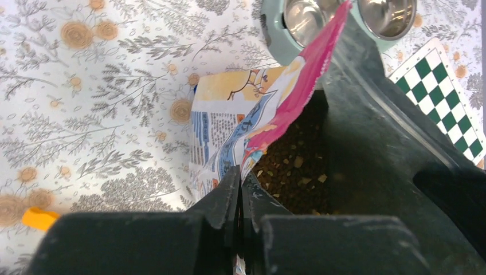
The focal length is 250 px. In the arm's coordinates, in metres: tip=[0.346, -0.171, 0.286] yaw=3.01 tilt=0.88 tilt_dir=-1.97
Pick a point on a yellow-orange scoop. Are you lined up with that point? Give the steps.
Yellow-orange scoop: pixel (39, 219)
Going straight down, the gripper lands at: (192, 145)
Gap right in the picture ~ -0.208 m
Gap up in the picture ~ -0.098 m
Picture right, in the arm's axes = (cos(yaw), sin(yaw)) = (cos(3.01), sin(3.01)) = (-0.991, 0.131)
Picture up, in the arm's axes = (-sin(yaw), cos(yaw)) = (-0.131, -0.991)
Move = gap right * picture right + gap up * picture up = -0.208 * (-0.991, 0.131) + (-0.098) * (-0.131, -0.991) = (0.219, 0.070) m
Target = tip + move = (0.346, -0.171) + (0.219, 0.070) = (0.565, -0.101) m
Length of the move = sqrt(0.219**2 + 0.070**2) = 0.230 m
Lined up (within 0.02 m)? 0.230 >= 0.02, so no
